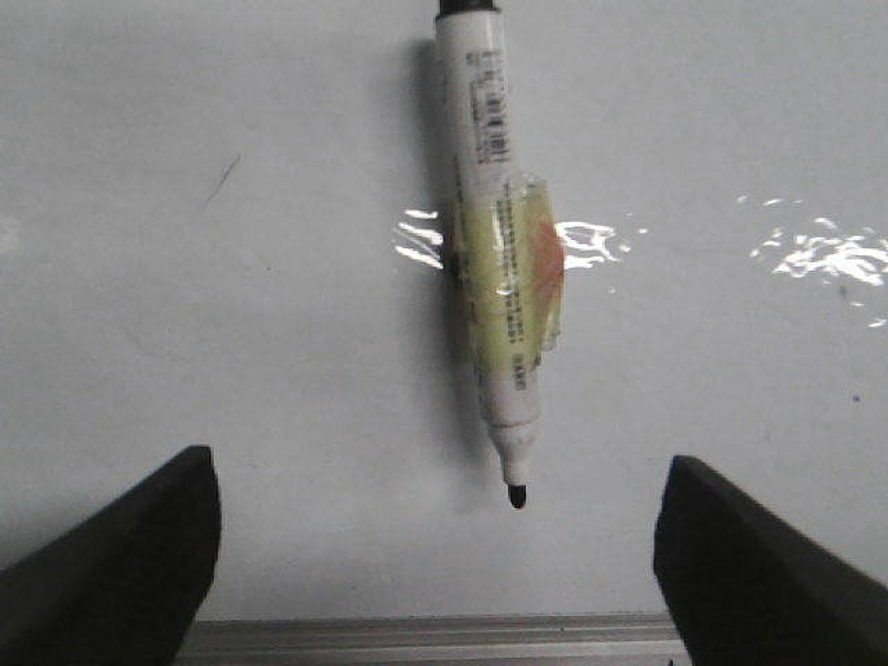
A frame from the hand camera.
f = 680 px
What lateral offset do the fingertips have to make up to be aligned with the marker seen at (509, 255) in millimetres?
17 millimetres right.
Along the direction of approach, how far does the marker seen at (509, 255) lie ahead of the tips?
1: 278 millimetres 2: 134 millimetres 3: 65 millimetres 4: 31 millimetres
3
